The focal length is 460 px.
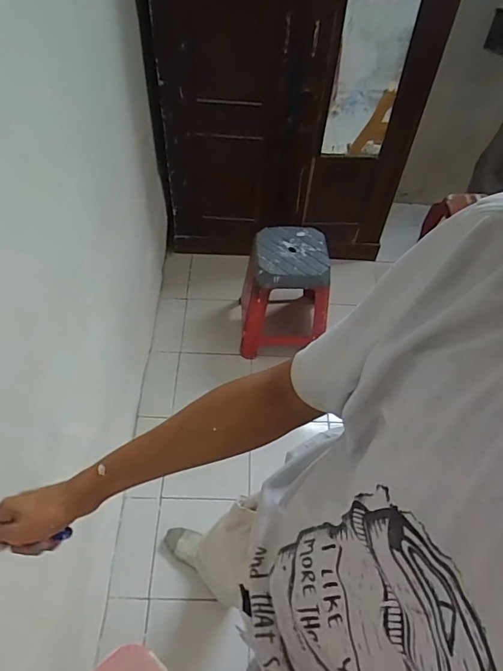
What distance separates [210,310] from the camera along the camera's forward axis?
2.177m

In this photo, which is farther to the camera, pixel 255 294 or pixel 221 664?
pixel 255 294

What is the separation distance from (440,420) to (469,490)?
0.042m

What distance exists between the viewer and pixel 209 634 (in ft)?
4.374

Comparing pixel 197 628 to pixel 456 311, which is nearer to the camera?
pixel 456 311

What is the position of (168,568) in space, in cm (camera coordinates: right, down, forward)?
(-25.5, 71.4, 140.7)

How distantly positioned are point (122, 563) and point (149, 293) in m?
1.101

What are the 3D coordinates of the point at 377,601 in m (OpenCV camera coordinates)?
(0.094, 0.198, 0.342)

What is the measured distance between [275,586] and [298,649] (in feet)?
0.187

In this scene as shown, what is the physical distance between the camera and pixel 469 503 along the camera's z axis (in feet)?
0.816

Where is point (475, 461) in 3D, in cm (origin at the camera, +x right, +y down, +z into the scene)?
(12.1, 6.8, 24.8)

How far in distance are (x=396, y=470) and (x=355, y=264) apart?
2103 mm

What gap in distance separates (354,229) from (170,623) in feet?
5.780

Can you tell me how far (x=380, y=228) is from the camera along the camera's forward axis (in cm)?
223.3

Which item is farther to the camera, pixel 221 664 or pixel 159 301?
pixel 159 301

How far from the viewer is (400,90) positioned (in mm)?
1867

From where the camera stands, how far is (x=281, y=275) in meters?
1.619

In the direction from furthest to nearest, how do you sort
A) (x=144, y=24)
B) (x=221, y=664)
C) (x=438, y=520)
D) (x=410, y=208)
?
(x=410, y=208) → (x=144, y=24) → (x=221, y=664) → (x=438, y=520)

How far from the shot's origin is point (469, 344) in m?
0.269

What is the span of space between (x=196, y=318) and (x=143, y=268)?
0.349 m

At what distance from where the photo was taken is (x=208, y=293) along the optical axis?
7.025 ft

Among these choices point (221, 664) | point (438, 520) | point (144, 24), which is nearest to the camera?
point (438, 520)

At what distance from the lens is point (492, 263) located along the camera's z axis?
26.4 cm
